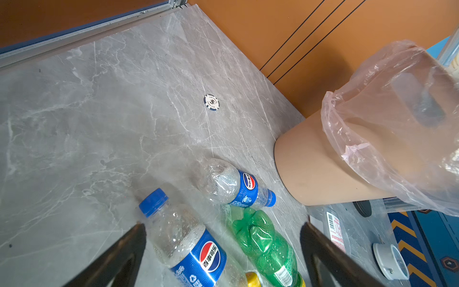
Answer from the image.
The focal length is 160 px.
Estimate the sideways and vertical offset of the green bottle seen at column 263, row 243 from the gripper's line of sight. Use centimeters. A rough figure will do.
6 cm right, 13 cm down
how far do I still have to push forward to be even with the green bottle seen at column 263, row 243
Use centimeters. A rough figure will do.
7 cm
